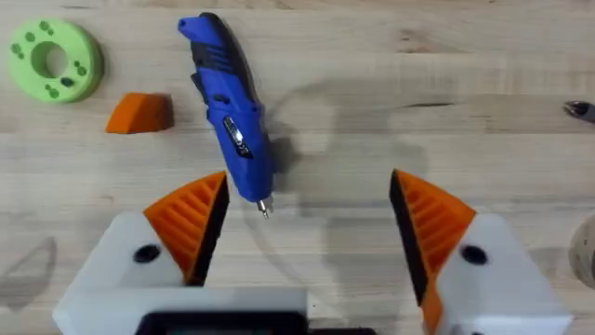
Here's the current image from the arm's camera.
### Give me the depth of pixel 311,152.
0.396 m

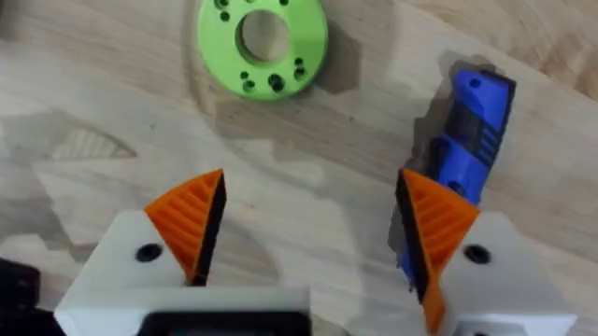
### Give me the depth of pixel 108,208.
0.325 m

